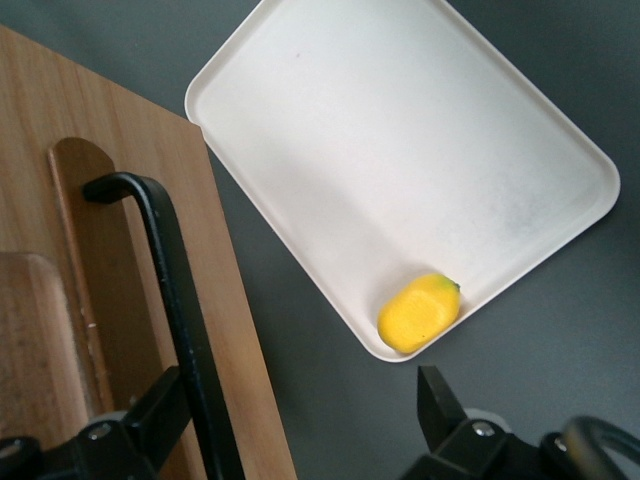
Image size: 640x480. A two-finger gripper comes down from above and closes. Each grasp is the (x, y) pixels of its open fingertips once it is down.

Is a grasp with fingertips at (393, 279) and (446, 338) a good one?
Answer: Yes

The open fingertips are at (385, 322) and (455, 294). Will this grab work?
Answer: No

